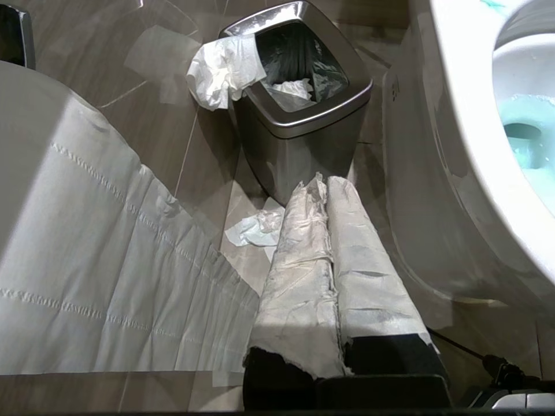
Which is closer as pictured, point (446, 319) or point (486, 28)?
point (486, 28)

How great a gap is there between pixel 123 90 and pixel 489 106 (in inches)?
14.15

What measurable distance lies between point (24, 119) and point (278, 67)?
23.79 inches

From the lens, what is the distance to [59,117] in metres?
0.13

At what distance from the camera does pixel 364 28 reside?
100.3 cm

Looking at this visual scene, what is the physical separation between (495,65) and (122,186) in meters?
0.49

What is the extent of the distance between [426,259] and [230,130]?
464 millimetres

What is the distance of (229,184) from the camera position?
2.725 feet

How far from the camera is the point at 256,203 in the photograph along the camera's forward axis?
84.3cm

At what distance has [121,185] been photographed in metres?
0.17

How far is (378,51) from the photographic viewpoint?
0.96 meters

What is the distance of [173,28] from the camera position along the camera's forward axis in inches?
18.09

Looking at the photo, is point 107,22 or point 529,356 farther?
point 529,356

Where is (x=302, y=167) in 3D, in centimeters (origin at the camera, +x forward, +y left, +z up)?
(64.1, -4.3, 6.8)

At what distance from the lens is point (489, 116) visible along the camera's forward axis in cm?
36.5

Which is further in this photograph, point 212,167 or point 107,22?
point 212,167

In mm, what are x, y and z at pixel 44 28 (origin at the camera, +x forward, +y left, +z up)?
(257, 158, 122)

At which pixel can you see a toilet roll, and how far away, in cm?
(32, 231), 12.6 cm
